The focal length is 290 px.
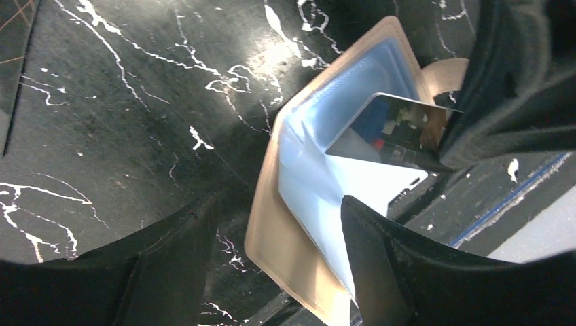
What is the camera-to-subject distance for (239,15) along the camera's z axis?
0.434 ft

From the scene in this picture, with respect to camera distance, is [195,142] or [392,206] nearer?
[195,142]

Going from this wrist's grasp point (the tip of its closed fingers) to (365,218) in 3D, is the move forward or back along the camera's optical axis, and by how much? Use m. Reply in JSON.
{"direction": "back", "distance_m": 0.041}

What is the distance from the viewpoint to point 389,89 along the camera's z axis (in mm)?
169

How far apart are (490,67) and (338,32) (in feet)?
0.25

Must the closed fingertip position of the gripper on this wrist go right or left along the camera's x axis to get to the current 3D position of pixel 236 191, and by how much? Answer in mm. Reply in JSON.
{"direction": "left", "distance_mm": 25}

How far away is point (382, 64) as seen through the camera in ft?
0.53

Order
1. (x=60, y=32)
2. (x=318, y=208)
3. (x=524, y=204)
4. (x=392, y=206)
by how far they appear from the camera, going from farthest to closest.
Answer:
(x=524, y=204) > (x=392, y=206) > (x=318, y=208) > (x=60, y=32)

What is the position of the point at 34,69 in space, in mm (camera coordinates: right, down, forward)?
(-99, -39, 116)

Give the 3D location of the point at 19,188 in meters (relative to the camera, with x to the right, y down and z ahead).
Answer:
(-0.121, 0.010, 0.133)

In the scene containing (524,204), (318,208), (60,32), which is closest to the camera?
(60,32)

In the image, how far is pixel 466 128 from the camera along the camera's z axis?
11.9 centimetres

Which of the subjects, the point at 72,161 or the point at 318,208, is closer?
the point at 72,161

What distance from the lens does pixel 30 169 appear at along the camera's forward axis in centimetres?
13.1

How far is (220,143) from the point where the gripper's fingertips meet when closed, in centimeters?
4.3

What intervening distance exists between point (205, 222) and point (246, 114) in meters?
0.06

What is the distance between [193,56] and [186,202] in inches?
3.05

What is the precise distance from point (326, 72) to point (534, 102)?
89 millimetres

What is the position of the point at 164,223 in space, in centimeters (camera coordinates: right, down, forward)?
(-4.1, 2.0, 10.2)

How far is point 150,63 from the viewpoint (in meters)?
0.13

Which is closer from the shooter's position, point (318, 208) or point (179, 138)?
point (179, 138)

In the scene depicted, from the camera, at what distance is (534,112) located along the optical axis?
10.4cm

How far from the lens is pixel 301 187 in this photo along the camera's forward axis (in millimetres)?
170

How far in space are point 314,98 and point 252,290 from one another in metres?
0.14

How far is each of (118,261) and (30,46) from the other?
0.339ft

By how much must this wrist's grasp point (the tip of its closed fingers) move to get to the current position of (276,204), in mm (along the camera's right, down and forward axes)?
(-1, 5, 19)

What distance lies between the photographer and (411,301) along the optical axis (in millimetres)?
67
